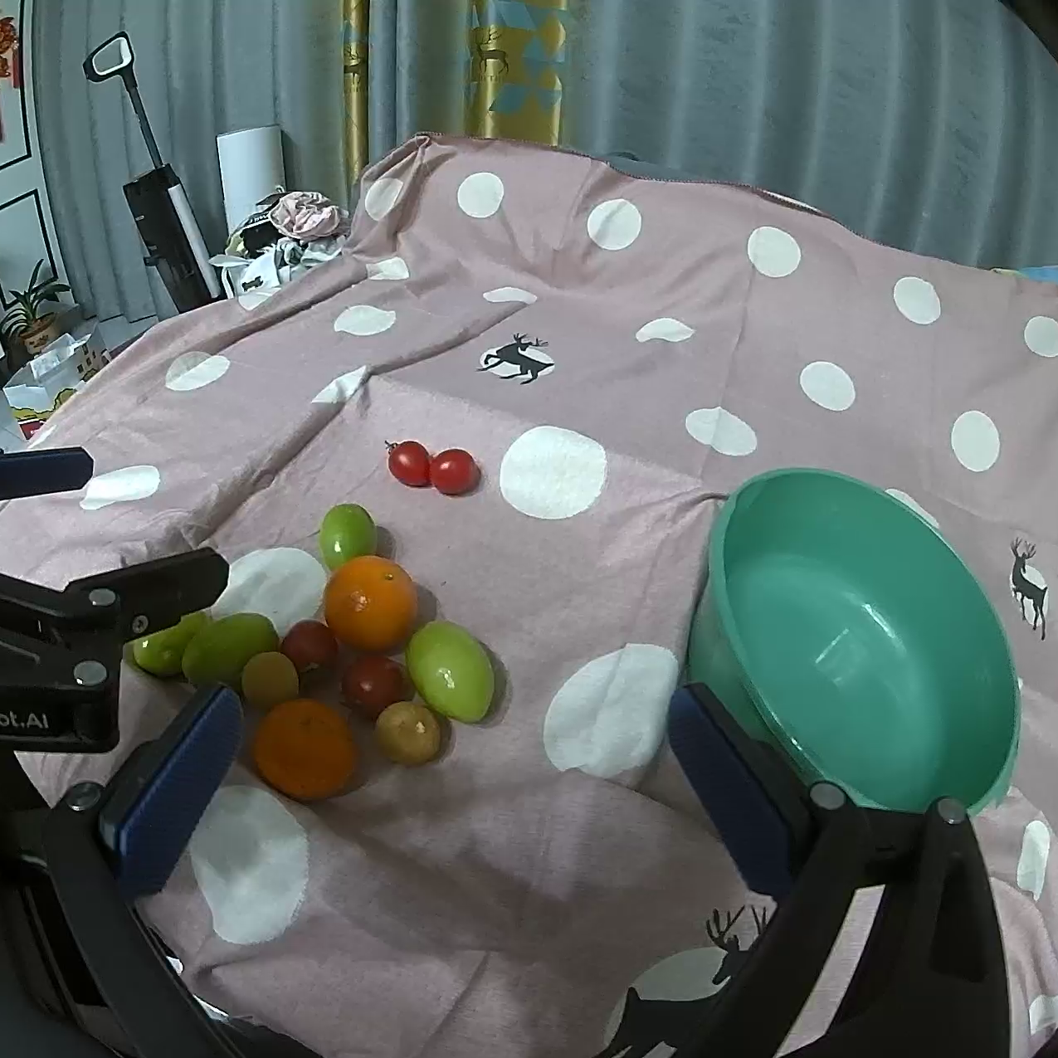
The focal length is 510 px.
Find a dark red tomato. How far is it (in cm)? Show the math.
Pixel: (372, 680)
Edges: (345, 700), (401, 666)
Span in the image = sqrt((401 - 345)^2 + (700 - 666)^2) = 66 px
Actual span: about 2.9 cm
Depth = focal length * actual span / span in the image = 510 * 2.9 / 66 = 22.4 cm
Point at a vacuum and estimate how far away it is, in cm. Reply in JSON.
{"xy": [156, 196], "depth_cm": 93.8}
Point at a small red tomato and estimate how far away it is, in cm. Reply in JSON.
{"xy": [409, 462], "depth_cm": 33.1}
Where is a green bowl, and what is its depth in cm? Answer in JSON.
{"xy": [847, 638], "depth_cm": 24.4}
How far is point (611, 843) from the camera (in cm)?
15.0
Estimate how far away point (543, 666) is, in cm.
24.2
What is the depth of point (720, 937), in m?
0.14
